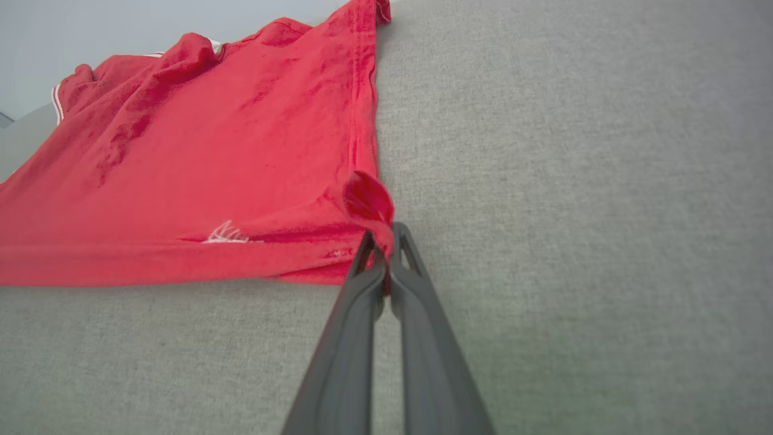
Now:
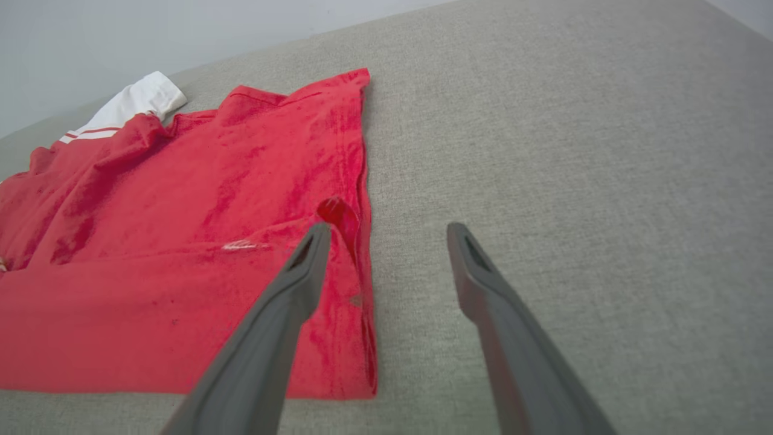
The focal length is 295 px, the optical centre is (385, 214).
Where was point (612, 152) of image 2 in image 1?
[689, 210]
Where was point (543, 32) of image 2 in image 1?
[607, 29]
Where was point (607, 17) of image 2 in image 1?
[691, 15]
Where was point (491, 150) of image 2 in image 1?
[527, 190]
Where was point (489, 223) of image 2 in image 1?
[514, 294]
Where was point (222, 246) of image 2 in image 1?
moved
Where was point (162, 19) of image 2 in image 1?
out of view
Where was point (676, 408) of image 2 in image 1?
out of view
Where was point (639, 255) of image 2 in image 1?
[709, 367]
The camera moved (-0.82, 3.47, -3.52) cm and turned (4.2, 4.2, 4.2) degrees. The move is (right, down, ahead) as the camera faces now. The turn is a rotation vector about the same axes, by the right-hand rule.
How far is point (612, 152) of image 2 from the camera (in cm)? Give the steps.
Match in image 1: (689, 210)
Lens distortion: too large to triangulate
Estimated depth ~ 17.1 cm
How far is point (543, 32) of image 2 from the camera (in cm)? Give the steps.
Match in image 1: (607, 29)
Lens distortion: too large to triangulate
Estimated depth ~ 25.2 cm
